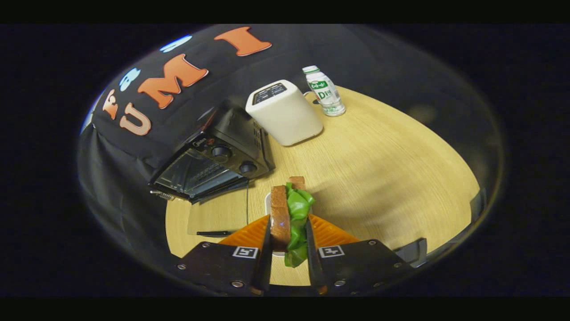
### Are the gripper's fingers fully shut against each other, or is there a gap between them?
There is a gap between the fingers, with bread and something leafy and green in it.

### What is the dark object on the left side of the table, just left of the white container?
It is a black toaster oven.

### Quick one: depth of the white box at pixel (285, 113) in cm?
Around 28 cm

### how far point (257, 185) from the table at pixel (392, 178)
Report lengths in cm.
Around 29 cm

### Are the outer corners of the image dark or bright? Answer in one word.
Dark

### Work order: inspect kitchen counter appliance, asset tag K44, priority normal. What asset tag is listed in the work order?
K44

